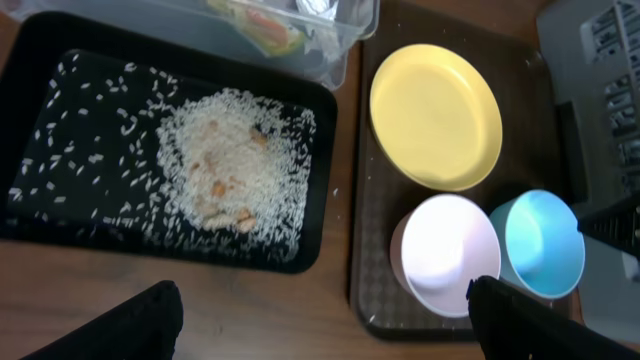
Which one, up or down in the camera frame, makes the tool point straight at the black tray near x=58, y=35?

up

The yellow plate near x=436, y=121: how far in front of the fingers, along the direction the hand points, in centimetres?

32.6

Along the tool's pointing axis, how far past the tip is the black tray near x=58, y=35, in centimetres?

23.3

Operator check: the yellow plate left or right of TCP?

right

side-to-side offset of the black tray near x=58, y=35 from fingertips
Measure in centimetres. Positive means left.

22.8

